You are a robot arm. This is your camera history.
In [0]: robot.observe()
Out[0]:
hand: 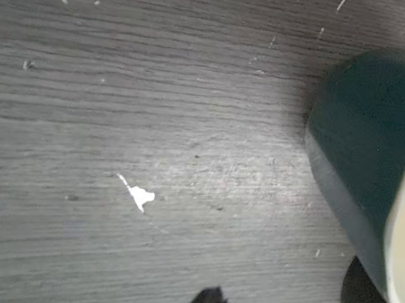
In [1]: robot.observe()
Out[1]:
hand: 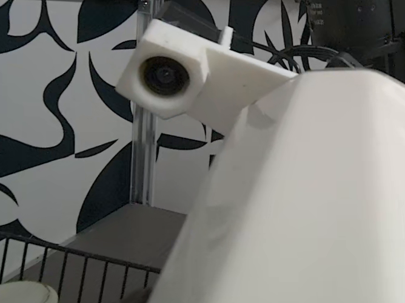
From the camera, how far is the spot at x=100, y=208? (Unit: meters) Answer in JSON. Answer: {"estimate_m": 0.940}
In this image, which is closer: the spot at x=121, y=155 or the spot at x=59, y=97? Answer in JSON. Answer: {"estimate": "spot at x=59, y=97"}
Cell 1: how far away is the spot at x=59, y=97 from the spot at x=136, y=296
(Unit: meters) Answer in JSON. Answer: {"estimate_m": 0.728}
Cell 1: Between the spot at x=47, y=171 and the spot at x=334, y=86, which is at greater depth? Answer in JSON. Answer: {"estimate": "spot at x=47, y=171"}
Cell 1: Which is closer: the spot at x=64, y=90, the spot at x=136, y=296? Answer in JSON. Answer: {"estimate": "spot at x=136, y=296"}
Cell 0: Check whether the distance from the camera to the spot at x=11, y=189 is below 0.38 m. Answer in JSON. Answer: {"estimate": true}
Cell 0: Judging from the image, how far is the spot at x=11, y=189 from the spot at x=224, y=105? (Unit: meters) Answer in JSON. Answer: {"estimate_m": 0.090}
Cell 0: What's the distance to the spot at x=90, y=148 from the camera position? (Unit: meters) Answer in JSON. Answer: {"estimate_m": 0.206}
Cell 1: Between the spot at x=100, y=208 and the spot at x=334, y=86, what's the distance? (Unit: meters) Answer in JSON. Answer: {"estimate_m": 0.876}
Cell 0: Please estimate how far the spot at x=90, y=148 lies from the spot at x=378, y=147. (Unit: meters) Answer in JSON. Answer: {"estimate_m": 0.133}
